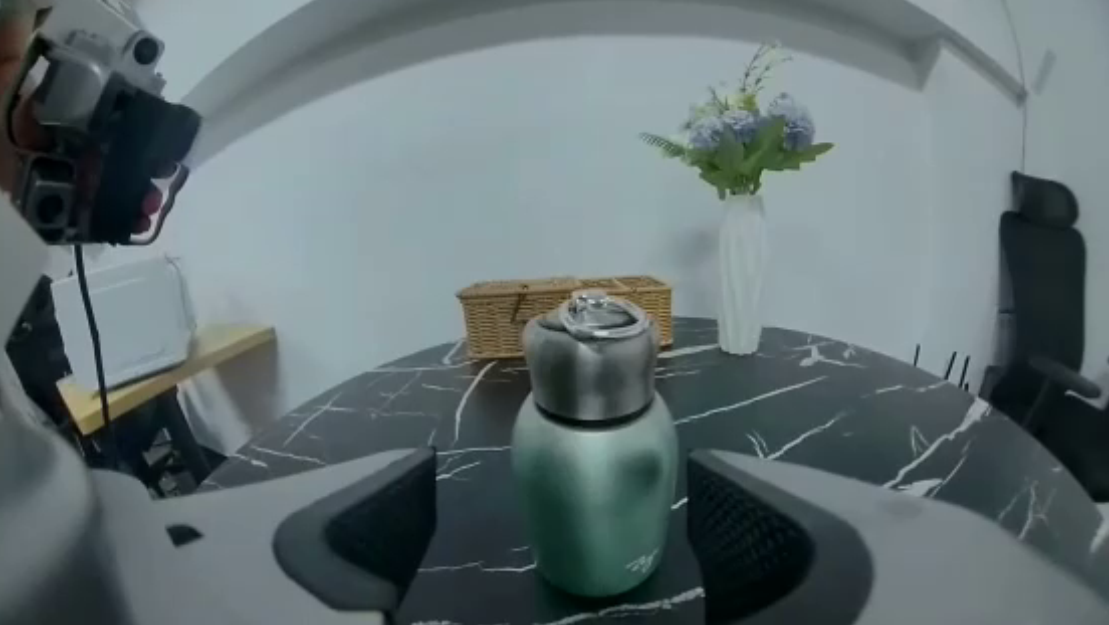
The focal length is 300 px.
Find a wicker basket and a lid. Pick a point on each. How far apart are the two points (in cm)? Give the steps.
Wicker basket: pixel (499, 306), depth ≈ 42.5 cm
Lid: pixel (593, 350), depth ≈ 10.0 cm
Offset in the image plane ≈ 9.2 cm
Depth offset = 42.5 - 10.0 = 32.5 cm
Total distance = sqrt(offset in the image plane^2 + depth offset^2) = sqrt(9.2^2 + 32.5^2) = 33.8 cm
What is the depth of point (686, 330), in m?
0.501
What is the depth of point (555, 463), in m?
0.105
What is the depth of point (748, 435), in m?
0.225
